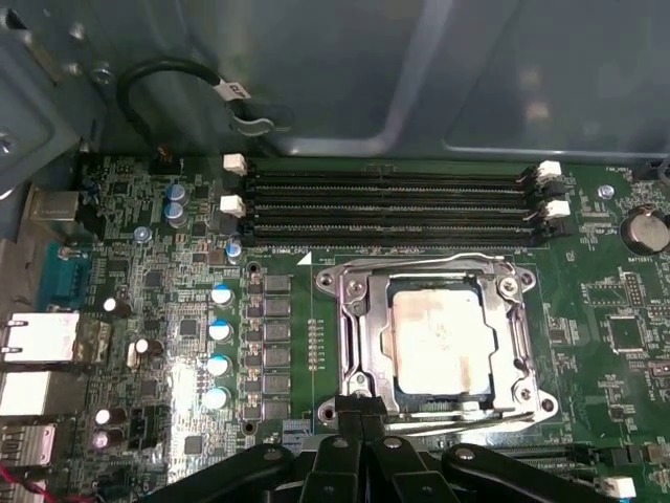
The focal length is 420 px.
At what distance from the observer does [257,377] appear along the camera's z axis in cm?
17.4

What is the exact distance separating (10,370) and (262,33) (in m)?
0.15

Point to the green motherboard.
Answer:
(157, 314)

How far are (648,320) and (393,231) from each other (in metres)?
0.13

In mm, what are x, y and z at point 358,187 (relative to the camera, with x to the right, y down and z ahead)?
(12, -34, 205)

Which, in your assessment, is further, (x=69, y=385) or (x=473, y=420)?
(x=473, y=420)

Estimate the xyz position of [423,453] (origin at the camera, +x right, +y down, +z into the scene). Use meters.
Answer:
(0.024, 0.053, 0.111)

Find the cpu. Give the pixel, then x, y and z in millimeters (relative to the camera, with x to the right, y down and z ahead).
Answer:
[440, 341], at (45, 36, 177)

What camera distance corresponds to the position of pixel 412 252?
19.7 cm

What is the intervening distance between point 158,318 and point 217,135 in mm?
86

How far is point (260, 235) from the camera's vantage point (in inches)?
7.44

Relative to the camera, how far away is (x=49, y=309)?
6.60 inches

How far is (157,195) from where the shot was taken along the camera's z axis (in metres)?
0.20

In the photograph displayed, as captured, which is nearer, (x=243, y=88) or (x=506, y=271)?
(x=243, y=88)

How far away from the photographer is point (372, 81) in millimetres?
166

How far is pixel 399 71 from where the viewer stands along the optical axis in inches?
6.34

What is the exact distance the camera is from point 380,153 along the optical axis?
21.1cm

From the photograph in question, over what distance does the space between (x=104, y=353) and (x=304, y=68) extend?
140 mm

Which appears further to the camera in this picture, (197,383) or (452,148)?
(452,148)
